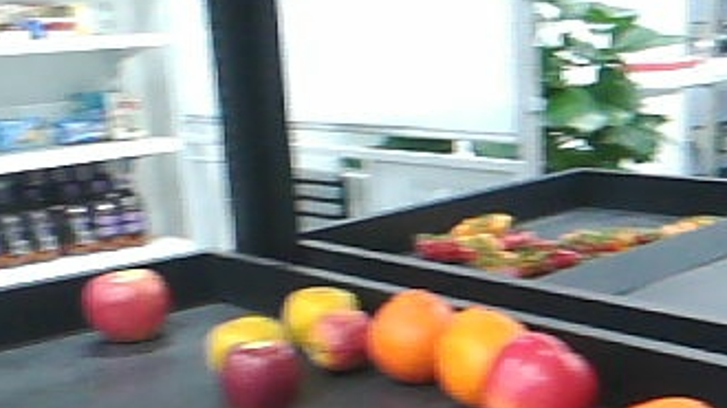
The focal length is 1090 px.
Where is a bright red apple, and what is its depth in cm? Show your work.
Pixel: (124, 301)
Edge pixels: (82, 304), (170, 304)
Span in the image = 170 - 82 = 88 px
True span ≈ 10.2 cm
Distance = focal length · true span / span in the image = 1090 · 10.2 / 88 = 126.3 cm
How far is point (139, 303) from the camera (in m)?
1.30
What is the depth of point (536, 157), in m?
1.99
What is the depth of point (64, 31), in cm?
301.1
